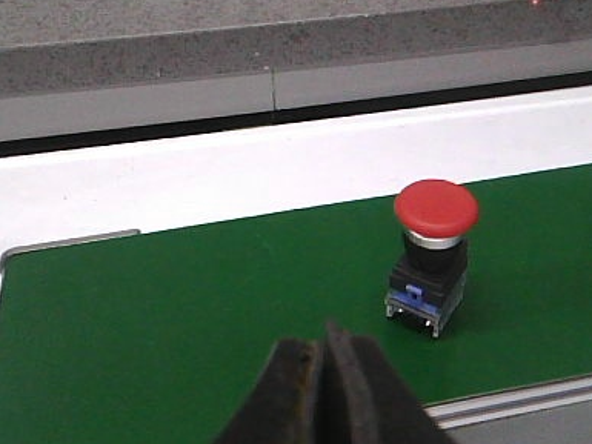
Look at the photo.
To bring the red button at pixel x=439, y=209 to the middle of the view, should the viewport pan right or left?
right
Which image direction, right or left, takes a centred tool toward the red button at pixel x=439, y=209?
right
